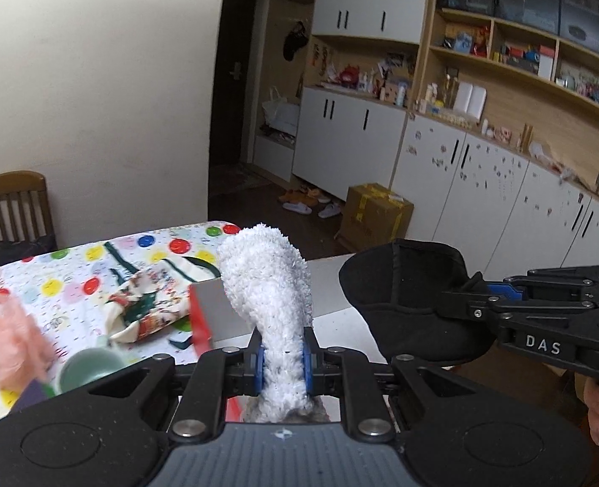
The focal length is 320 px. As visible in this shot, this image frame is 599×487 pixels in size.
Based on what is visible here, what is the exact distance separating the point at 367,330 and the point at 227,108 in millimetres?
2825

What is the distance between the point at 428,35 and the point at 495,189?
0.99 m

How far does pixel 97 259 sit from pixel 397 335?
1.684 feet

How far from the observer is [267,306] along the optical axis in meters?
0.13

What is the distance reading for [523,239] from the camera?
4.503ft

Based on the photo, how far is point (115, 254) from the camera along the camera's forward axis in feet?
1.66

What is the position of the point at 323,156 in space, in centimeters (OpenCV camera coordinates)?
(18.6, -66.3, 235.8)

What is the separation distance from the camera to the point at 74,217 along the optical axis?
1001 millimetres

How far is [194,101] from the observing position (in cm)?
113.5

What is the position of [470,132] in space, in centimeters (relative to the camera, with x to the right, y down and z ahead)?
(94.5, -61.3, 148.4)

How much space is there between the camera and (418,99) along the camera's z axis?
1706 millimetres

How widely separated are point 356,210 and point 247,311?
1812mm

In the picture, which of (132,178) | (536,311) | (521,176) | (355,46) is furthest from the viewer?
(355,46)

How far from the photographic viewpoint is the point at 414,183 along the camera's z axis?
182.2 centimetres

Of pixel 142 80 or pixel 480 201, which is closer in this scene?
pixel 142 80

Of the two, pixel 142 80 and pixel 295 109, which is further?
pixel 295 109

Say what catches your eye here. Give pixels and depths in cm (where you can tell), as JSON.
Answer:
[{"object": "blurred pink mesh puff", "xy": [7, 341]}, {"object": "purple sponge", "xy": [32, 396], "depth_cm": 19.8}, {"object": "pale green cup", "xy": [89, 368], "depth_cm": 25.9}, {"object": "patterned cloth pouch", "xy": [146, 303], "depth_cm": 41.9}, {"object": "bench", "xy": [74, 273], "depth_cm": 44.3}]

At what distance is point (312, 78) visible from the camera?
2.32 m
